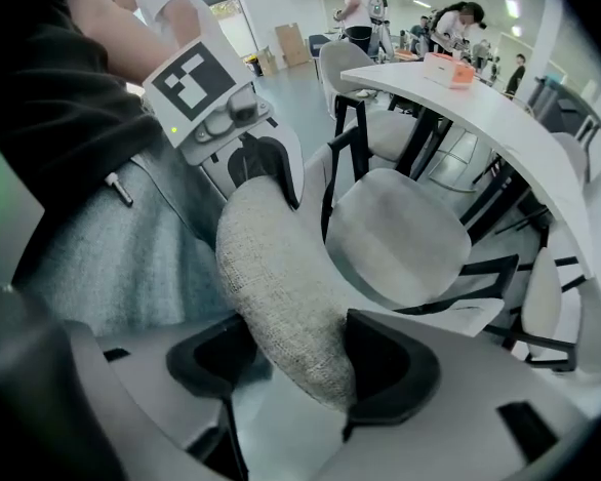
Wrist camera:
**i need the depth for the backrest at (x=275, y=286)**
Approximately 8.7 cm

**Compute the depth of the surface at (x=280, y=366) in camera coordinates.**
Approximately 6.8 cm

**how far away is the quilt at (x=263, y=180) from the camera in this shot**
No quilt visible

